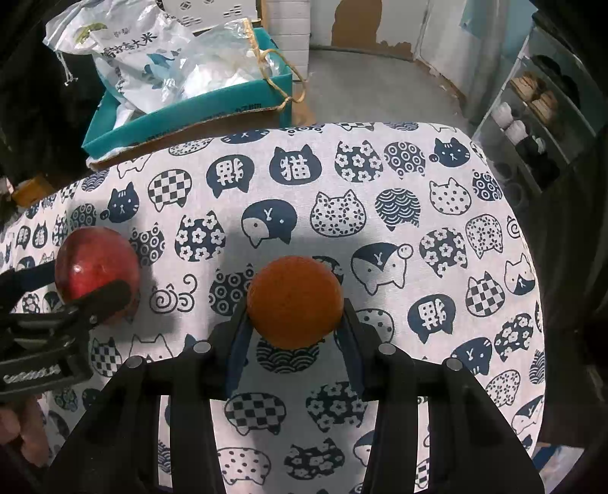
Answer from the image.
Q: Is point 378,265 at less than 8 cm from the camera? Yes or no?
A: No.
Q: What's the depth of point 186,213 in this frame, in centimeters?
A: Approx. 16.7 cm.
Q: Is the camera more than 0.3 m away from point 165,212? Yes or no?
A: No.
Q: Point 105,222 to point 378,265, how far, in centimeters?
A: Approx. 23.7 cm.
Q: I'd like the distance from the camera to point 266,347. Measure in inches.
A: Approx. 5.7 in.
